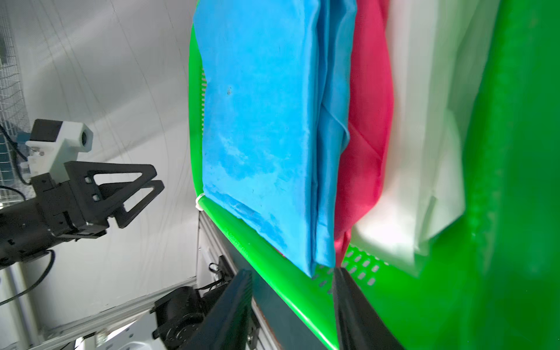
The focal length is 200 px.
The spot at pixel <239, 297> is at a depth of 2.9 inches.
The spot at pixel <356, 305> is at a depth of 2.7 inches.
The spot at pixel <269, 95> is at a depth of 5.8 inches.
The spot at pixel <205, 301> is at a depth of 15.8 inches.
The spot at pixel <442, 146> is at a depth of 4.3 inches.
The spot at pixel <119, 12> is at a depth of 16.0 inches.
